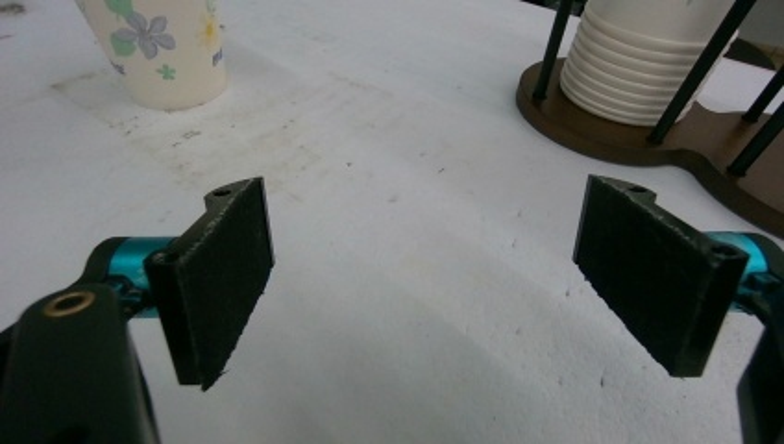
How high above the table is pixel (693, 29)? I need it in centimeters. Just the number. 6.1
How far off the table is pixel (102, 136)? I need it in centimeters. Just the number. 0.0
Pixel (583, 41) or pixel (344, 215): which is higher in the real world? pixel (583, 41)
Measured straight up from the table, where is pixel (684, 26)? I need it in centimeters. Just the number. 6.2
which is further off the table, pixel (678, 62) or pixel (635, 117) pixel (678, 62)
